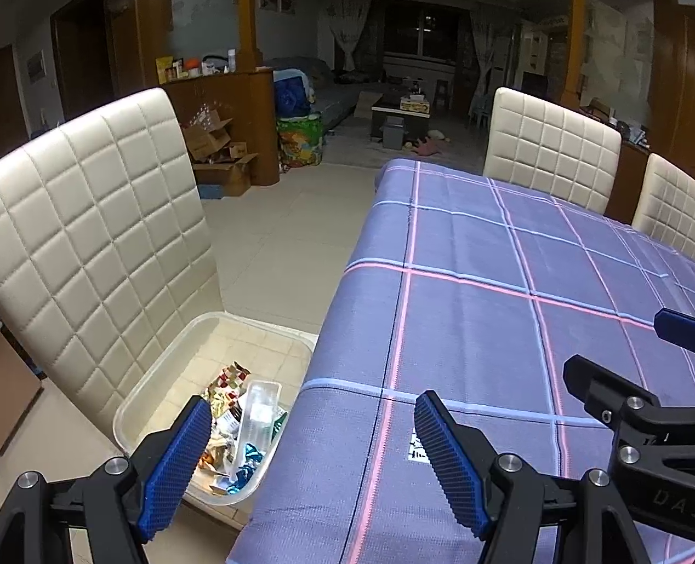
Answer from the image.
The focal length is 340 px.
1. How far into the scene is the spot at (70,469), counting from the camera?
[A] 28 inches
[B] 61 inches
[A] 28 inches
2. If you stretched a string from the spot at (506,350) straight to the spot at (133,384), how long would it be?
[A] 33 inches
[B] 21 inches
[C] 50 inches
[B] 21 inches
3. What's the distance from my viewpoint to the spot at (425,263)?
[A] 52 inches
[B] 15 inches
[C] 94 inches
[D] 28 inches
[B] 15 inches
